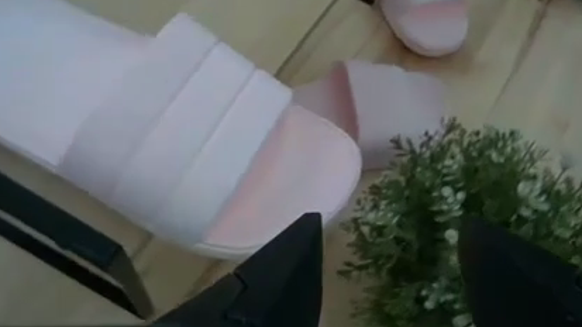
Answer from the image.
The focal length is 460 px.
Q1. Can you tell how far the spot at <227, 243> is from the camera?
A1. About 0.225 meters

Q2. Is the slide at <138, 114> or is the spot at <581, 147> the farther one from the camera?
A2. The spot at <581, 147>

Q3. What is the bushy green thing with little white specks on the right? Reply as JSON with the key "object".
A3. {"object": "plant"}

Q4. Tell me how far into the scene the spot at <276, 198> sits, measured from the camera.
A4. About 0.229 meters

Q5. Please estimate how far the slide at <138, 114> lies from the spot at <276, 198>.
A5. About 0.074 meters

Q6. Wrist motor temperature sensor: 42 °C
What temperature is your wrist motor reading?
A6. 42 °C

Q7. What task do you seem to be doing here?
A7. I seem to be reaching in to pick up or arrange pale pink slide sandals.

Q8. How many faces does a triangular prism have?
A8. Five faces

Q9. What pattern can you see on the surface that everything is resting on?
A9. It has a light wood look, with dark lines like the gaps between planks.

